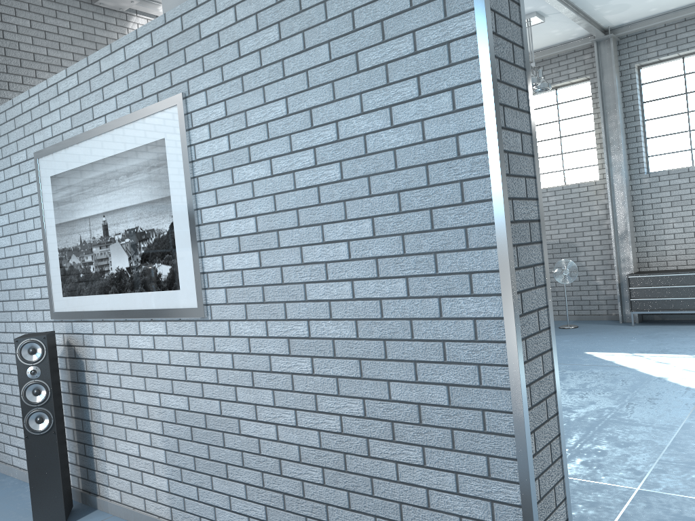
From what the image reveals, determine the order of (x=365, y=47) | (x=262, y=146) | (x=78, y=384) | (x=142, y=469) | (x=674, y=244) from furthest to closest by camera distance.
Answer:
(x=674, y=244) > (x=78, y=384) > (x=142, y=469) > (x=262, y=146) > (x=365, y=47)

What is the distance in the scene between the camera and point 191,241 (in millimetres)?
2714

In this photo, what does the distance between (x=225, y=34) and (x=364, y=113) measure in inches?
32.6

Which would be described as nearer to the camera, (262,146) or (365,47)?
(365,47)

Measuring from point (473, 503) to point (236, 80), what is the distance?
1.83 meters

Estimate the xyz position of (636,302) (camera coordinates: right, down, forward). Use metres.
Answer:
(3.79, 0.56, 7.90)

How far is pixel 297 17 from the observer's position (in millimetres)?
2247

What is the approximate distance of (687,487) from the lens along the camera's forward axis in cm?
300

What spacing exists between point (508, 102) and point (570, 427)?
293 centimetres

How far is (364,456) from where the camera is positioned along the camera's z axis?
2.20 m

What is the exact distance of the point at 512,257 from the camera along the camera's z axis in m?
1.81

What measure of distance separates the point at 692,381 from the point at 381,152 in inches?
165

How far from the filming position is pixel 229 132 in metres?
2.53

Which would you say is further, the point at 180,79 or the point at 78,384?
the point at 78,384

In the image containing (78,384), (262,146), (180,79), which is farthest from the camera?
(78,384)

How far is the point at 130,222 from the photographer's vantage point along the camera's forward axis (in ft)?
9.91

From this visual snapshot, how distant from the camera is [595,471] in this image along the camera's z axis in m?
3.31

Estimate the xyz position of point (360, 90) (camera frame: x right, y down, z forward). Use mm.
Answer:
(46, -590, 2090)

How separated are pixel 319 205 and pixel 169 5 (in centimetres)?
132

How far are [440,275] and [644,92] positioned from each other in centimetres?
779

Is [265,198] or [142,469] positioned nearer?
[265,198]

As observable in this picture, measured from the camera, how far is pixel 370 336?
2.14 meters

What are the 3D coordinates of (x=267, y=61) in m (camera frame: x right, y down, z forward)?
(-0.31, -0.78, 2.36)
